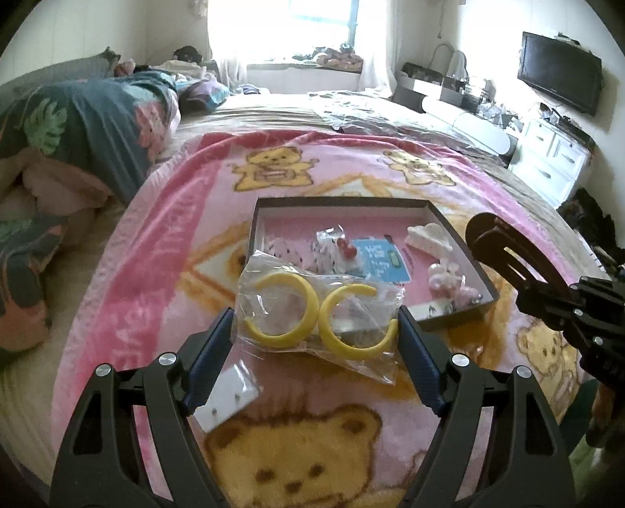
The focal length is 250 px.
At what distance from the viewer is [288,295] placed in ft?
0.358

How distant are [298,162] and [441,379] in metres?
0.546

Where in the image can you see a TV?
(560, 81)

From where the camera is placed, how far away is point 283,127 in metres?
0.791

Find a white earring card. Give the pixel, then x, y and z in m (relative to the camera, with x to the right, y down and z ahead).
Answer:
(230,397), at (-0.070, 0.124, 0.176)

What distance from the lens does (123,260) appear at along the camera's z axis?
29.3cm

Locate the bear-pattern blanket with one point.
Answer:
(154, 274)

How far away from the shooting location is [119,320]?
0.227 metres

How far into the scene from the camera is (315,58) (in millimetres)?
2100

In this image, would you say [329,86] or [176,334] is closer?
[176,334]

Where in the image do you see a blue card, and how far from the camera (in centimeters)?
(379,262), 32.1 centimeters

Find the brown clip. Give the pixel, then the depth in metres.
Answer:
(496, 242), 0.112 metres

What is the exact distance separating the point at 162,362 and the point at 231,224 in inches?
12.67

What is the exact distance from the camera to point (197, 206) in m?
0.400

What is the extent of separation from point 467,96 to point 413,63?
97.4cm

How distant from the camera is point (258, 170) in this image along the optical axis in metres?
0.503

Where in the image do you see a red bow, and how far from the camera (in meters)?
(341, 246), 0.316 meters

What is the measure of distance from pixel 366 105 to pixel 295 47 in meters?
1.813

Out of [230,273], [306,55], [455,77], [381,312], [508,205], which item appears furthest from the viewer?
[306,55]

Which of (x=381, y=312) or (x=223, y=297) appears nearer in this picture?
(x=381, y=312)

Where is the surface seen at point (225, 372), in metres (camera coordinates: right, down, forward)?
(-0.079, 0.109, 0.196)

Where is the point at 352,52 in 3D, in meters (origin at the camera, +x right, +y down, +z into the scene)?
(0.454, -2.287, 2.064)

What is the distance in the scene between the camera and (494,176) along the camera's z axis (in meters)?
0.667
